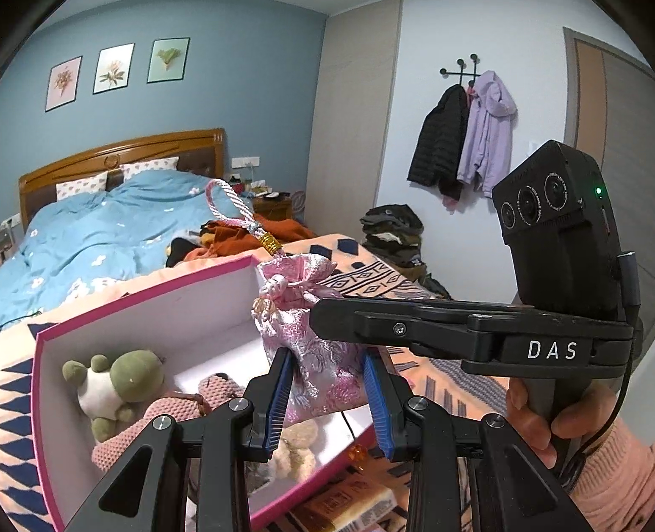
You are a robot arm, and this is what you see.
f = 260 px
* **camera proximity the pink brocade pouch @ (314,353) vs the green frog plush @ (115,379):** pink brocade pouch
* **the pink brocade pouch @ (314,353) to the green frog plush @ (115,379) dist (millimetres):** 225
* **the point at (319,75) depth (from camera) (millimetres):** 1948
* **camera depth of the point at (512,123) (millimetres):** 960
* **distance camera to the point at (498,275) (millimetres):** 1241
* **distance the point at (319,75) to the point at (512,123) (millimetres):** 1746
* **distance from camera to the point at (277,120) (millimetres):** 1985
* **distance between the point at (277,120) and the point at (498,275) (millimetres):** 2048
